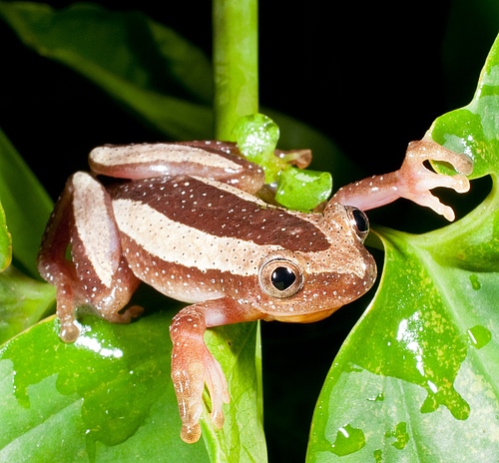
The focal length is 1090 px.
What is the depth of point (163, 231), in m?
0.108
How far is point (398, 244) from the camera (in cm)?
9.7
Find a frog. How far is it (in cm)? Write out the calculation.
Location: (215, 247)
Edges: (38, 268), (451, 218)
Apparent span = sqrt((451 - 38)^2 + (268 - 218)^2) = 416 px
Real span: about 4.0 cm
Depth = focal length * real span / apparent span = 1090 * 4.0 / 416 = 10.5 cm
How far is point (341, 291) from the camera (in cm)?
9.7
